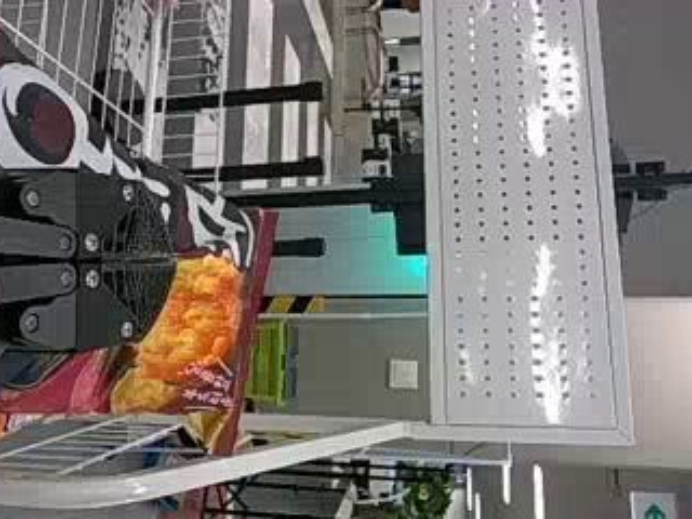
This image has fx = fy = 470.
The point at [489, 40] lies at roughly 54 cm from the camera.
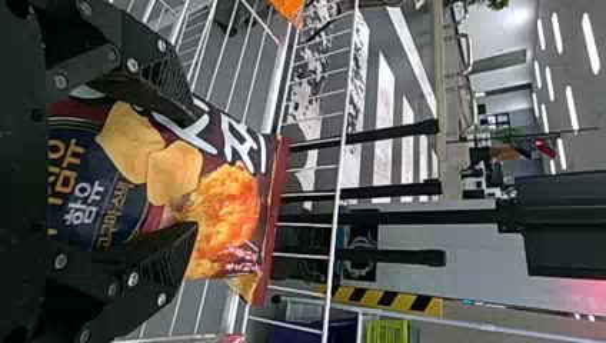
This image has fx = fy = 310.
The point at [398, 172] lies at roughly 392 cm from the camera.
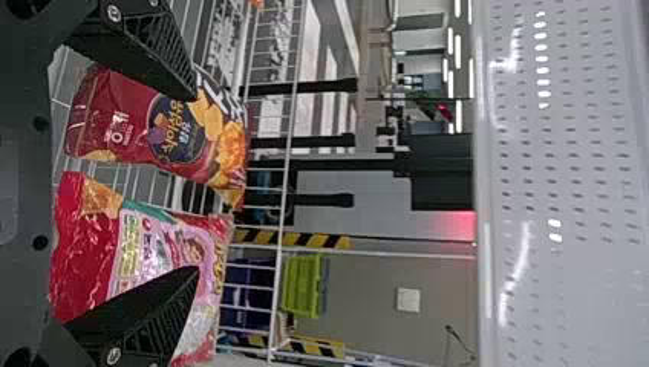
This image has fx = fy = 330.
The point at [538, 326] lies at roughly 36 cm from the camera.
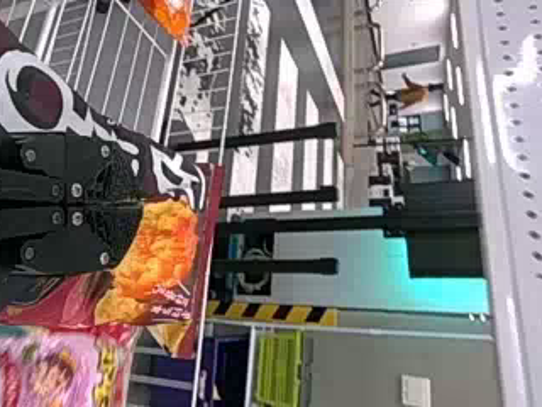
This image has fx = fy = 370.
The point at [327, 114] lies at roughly 582 cm from the camera.
